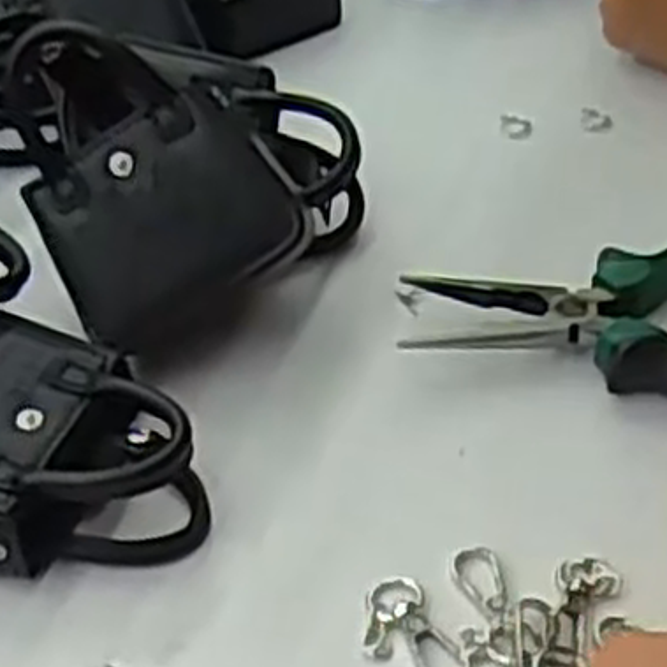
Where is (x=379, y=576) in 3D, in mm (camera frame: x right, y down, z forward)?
(13, 69, 384)

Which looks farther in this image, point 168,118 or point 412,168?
point 412,168

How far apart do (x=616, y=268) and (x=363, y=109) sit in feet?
0.425

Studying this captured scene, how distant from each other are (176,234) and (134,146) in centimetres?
3.0

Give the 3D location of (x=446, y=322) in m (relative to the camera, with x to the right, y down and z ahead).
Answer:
(0.038, -0.004, 0.451)

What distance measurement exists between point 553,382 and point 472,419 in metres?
0.030

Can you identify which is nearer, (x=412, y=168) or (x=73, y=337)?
(x=73, y=337)

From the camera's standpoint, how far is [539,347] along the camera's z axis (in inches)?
17.19

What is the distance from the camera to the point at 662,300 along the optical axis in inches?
17.75

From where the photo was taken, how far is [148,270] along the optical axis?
1.391 feet

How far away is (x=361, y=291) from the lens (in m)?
0.472

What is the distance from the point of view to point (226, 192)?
1.361ft

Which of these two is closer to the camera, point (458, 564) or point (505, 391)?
point (458, 564)

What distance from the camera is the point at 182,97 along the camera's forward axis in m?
0.414

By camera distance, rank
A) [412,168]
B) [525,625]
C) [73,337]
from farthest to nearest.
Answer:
[412,168] → [73,337] → [525,625]

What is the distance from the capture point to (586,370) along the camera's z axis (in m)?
0.435

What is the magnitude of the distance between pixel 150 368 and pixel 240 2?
0.199 metres

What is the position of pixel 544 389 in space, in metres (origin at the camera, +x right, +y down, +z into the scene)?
(0.068, 0.018, 0.432)

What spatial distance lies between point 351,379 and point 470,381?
0.041m

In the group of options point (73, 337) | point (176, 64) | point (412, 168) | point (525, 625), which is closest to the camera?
point (525, 625)

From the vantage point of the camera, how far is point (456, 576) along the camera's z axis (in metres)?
0.381

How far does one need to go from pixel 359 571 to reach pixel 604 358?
106 mm

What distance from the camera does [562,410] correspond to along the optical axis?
42.8 centimetres
